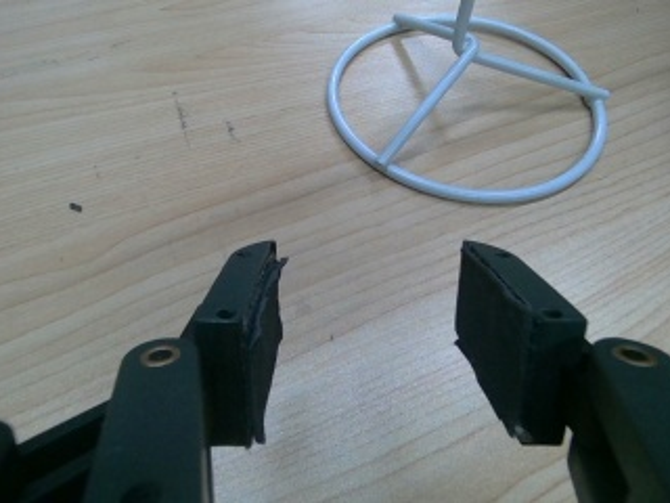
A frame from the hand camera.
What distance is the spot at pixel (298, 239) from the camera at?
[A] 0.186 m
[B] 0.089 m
[A]
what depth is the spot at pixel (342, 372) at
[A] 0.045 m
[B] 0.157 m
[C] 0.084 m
[B]
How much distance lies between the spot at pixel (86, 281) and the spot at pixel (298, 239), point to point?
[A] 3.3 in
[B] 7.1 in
[A]
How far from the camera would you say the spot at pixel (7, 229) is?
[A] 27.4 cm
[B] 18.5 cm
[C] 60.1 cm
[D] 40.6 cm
[B]
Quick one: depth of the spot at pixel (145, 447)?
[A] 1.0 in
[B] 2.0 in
[B]
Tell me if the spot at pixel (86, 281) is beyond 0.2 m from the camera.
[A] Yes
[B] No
[B]
